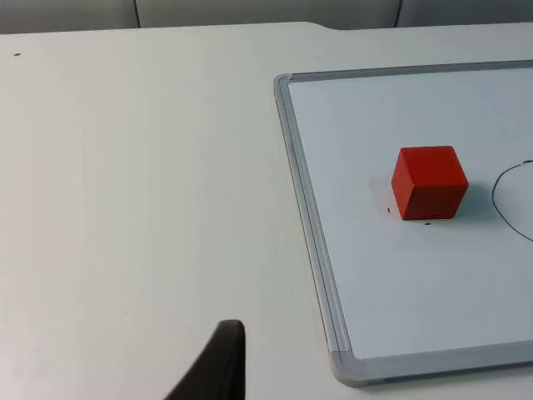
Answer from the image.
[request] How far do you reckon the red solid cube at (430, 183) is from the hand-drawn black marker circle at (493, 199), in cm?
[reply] About 9.8 centimeters.
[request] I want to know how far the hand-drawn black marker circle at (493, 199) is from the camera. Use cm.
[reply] 50.4 centimeters from the camera.
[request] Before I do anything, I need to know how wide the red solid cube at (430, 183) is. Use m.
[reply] It measures about 0.074 meters.
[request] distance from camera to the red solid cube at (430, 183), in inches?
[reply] About 17.6 inches.
